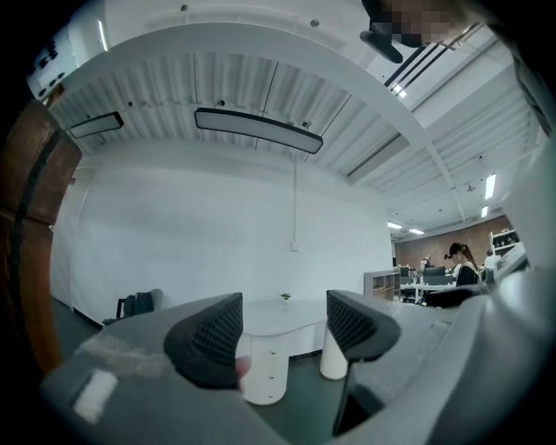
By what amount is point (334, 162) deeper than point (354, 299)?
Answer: 1.64 m
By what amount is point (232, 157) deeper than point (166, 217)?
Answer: 0.38 m
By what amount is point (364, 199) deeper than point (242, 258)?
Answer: 0.79 m
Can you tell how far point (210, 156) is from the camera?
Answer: 1.35 m
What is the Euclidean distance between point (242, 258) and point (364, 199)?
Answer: 2.09 m
